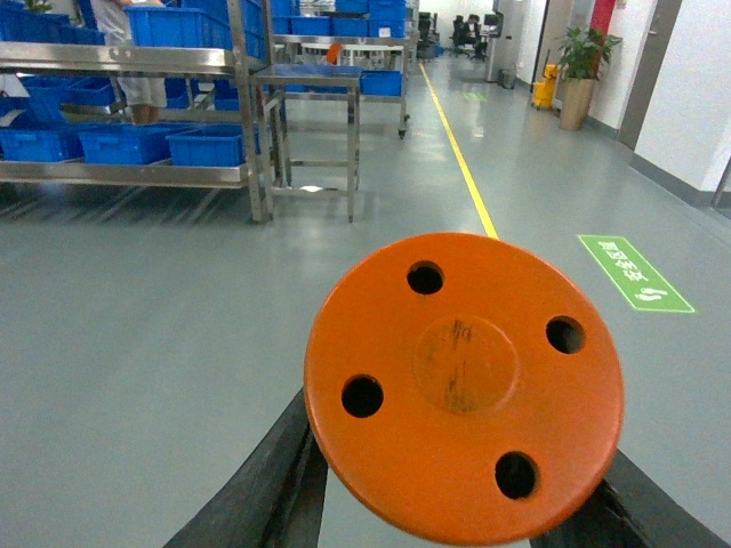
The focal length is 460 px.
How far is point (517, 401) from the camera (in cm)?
6.5
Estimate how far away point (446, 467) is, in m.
0.064
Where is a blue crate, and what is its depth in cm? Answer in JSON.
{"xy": [214, 145], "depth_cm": 221.7}
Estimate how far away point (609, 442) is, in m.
0.064
